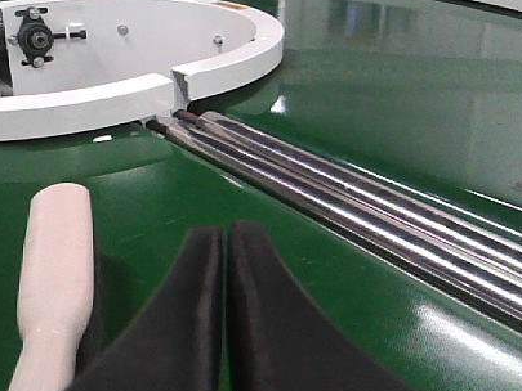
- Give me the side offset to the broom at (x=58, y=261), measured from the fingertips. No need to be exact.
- left by 0.08 metres
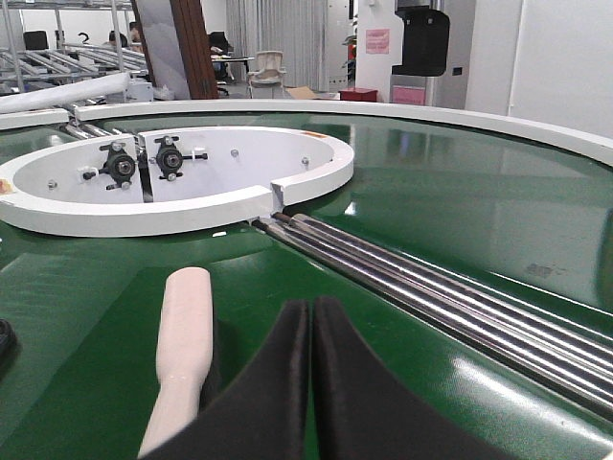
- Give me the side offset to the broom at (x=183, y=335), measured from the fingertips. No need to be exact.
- left by 0.08 metres
